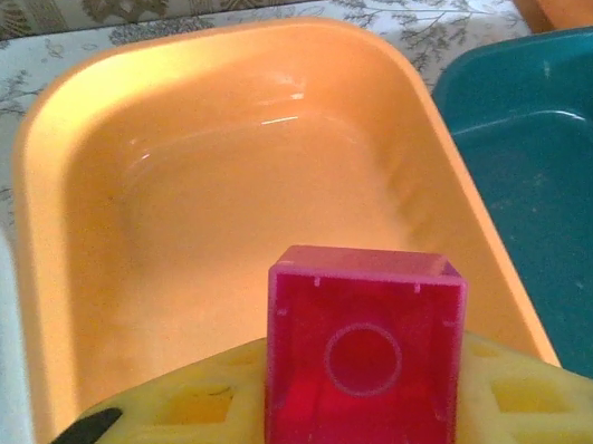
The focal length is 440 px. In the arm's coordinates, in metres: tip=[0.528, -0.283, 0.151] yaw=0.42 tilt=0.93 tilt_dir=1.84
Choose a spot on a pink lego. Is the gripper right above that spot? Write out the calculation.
Pink lego: pixel (364, 339)
Where the gripper would land: (360, 357)
Error right in the picture ≈ -0.003 m
Error up in the picture ≈ 0.000 m
Picture right, in the arm's axes = (cos(yaw), sin(yaw)) = (cos(0.42), sin(0.42)) = (0.913, 0.408)
Picture up, in the arm's axes = (-sin(yaw), cos(yaw)) = (-0.408, 0.913)
Move = error right * picture right + error up * picture up = -0.003 * (0.913, 0.408) + 0.000 * (-0.408, 0.913) = (-0.003, -0.001) m
New position = tip + move = (0.528, -0.283) + (-0.003, -0.001) = (0.525, -0.284) m
Length of the move = sqrt((-0.003)^2 + (-0.001)^2) = 0.003 m
Lined up (within 0.02 m)? 0.003 < 0.02, so yes
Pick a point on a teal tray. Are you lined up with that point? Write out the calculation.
Teal tray: pixel (577, 125)
Where the gripper would land: (360, 357)
Error right in the picture ≈ 0.169 m
Error up in the picture ≈ 0.159 m
Picture right, in the arm's axes = (cos(yaw), sin(yaw)) = (cos(0.42), sin(0.42)) = (0.913, 0.408)
Picture up, in the arm's axes = (-sin(yaw), cos(yaw)) = (-0.408, 0.913)
Move = error right * picture right + error up * picture up = 0.169 * (0.913, 0.408) + 0.159 * (-0.408, 0.913) = (0.089, 0.214) m
New position = tip + move = (0.528, -0.283) + (0.089, 0.214) = (0.617, -0.069) m
Length of the move = sqrt(0.089^2 + 0.214^2) = 0.232 m
Lined up (within 0.02 m)? 0.232 >= 0.02, so no
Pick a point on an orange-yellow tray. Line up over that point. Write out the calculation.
Orange-yellow tray: pixel (183, 157)
Where the gripper would land: (360, 357)
Error right in the picture ≈ -0.071 m
Error up in the picture ≈ 0.111 m
Picture right, in the arm's axes = (cos(yaw), sin(yaw)) = (cos(0.42), sin(0.42)) = (0.913, 0.408)
Picture up, in the arm's axes = (-sin(yaw), cos(yaw)) = (-0.408, 0.913)
Move = error right * picture right + error up * picture up = -0.071 * (0.913, 0.408) + 0.111 * (-0.408, 0.913) = (-0.110, 0.072) m
New position = tip + move = (0.528, -0.283) + (-0.110, 0.072) = (0.418, -0.211) m
Length of the move = sqrt((-0.110)^2 + 0.072^2) = 0.131 m
Lined up to begin with (within 0.02 m)? 0.131 >= 0.02, so no
